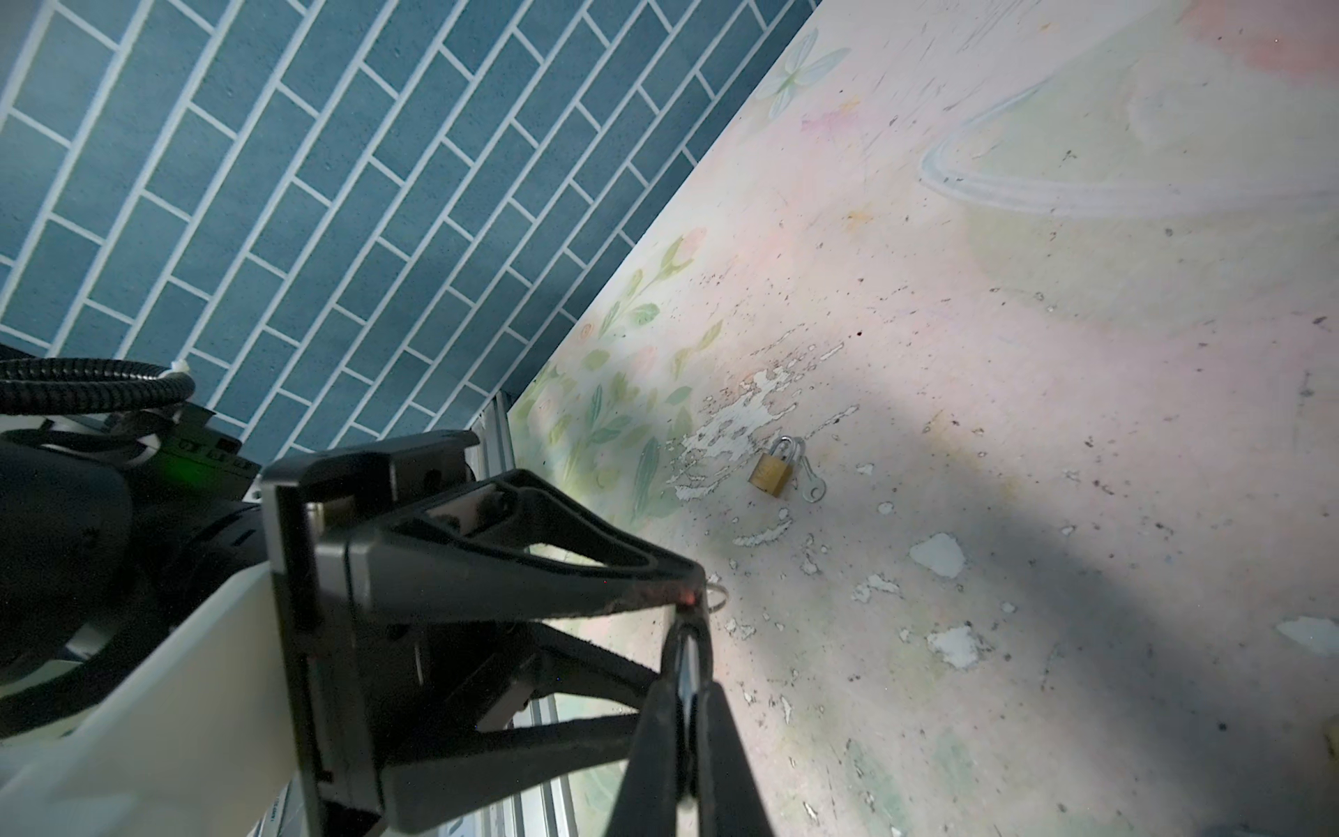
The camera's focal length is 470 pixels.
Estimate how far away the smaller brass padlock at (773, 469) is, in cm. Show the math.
Actual size ≈ 3.6 cm
Edges: (762, 490), (792, 438)
Apparent size = √((792 - 762)² + (490 - 438)²) = 60 px
Distance from the camera = focal length × actual size / apparent size = 470 × 3.6 / 60 = 28.2 cm
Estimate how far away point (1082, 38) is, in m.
0.275
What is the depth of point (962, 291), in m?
0.256
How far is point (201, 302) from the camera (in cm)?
49.7
